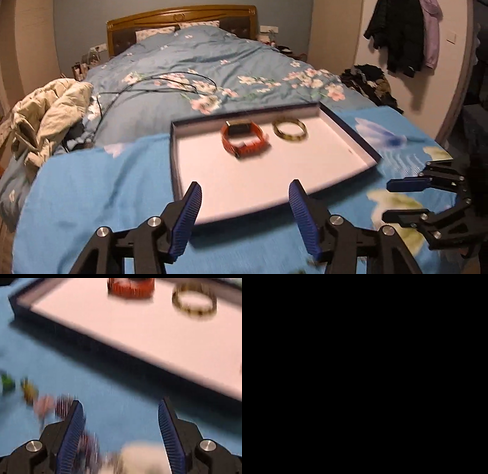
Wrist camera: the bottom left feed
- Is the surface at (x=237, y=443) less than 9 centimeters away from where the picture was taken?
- no
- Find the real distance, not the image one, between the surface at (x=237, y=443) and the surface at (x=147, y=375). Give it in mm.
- Around 100 millimeters, point to point.
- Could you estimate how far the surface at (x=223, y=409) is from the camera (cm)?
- 17 centimeters, roughly.
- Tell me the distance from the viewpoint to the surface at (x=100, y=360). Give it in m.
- Roughly 0.22 meters.
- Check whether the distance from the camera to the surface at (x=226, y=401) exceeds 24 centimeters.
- no
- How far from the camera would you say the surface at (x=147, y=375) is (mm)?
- Estimated at 190 millimeters.
